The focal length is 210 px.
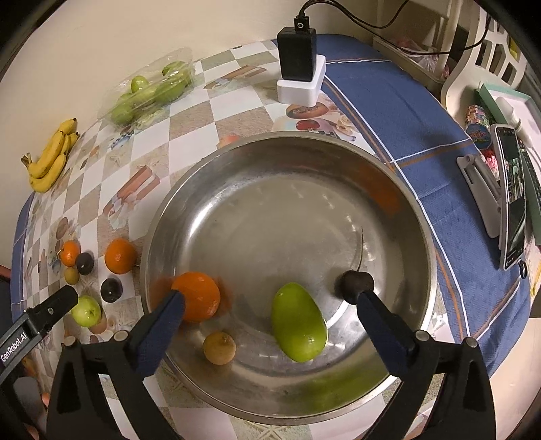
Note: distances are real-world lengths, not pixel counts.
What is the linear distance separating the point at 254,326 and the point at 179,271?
0.081 m

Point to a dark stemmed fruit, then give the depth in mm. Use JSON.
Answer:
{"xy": [353, 283], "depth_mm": 136}

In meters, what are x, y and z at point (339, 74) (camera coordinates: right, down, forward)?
(0.108, -0.245, 0.239)

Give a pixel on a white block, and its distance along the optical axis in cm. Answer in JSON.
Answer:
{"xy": [299, 93], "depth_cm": 20.6}

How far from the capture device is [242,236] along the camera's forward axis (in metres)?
0.179

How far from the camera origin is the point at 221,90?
255 mm

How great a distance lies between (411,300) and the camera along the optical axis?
0.410 feet

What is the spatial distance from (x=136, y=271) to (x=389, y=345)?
8.85 inches

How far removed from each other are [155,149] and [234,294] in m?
0.216

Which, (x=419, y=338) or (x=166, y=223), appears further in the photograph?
(x=166, y=223)

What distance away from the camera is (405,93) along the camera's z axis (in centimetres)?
21.5

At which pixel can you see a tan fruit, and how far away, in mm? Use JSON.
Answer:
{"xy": [219, 347], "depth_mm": 134}

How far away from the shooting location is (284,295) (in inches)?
5.25

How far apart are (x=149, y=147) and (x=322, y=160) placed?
0.230 m

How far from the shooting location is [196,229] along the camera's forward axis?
18.3 cm

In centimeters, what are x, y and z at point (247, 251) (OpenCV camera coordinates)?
(-1.9, 1.6, 17.4)

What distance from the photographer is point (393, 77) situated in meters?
0.232

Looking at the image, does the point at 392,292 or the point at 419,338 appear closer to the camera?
the point at 419,338

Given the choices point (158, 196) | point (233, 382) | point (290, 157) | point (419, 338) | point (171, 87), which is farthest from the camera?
point (171, 87)

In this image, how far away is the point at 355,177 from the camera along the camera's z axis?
0.543 ft
